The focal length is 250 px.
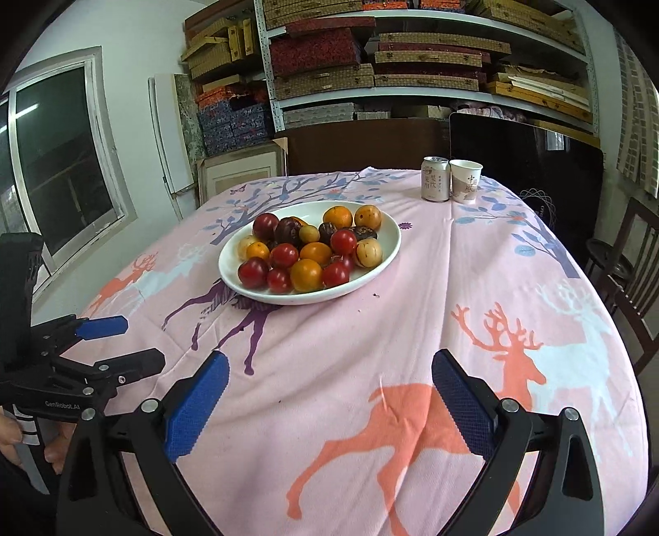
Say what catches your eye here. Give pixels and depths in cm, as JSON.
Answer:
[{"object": "drink can", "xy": [435, 179], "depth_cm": 46.3}, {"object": "paper cup", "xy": [466, 182], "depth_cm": 43.6}]

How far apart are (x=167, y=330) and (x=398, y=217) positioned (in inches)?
16.42

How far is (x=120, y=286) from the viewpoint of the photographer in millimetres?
372

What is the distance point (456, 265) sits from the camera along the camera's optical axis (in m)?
0.305

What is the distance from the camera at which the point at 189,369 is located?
9.00 inches

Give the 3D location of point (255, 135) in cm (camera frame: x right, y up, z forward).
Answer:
(-47.1, 90.7, 134.2)

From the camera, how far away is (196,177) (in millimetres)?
1459

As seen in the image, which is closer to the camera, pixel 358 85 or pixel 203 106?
pixel 358 85

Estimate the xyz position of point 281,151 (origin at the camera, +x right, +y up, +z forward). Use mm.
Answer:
(-270, 707, 1241)

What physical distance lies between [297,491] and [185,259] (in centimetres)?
42.9

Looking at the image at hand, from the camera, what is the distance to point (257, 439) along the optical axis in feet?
0.537

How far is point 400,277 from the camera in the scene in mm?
306

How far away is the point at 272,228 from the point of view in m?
0.351

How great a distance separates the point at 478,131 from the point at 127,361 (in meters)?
1.335

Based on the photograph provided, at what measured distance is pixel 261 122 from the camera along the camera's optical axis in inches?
50.51

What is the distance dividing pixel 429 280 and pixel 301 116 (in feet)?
4.323

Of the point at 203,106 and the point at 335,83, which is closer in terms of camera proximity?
the point at 335,83

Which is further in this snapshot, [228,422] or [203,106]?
[203,106]
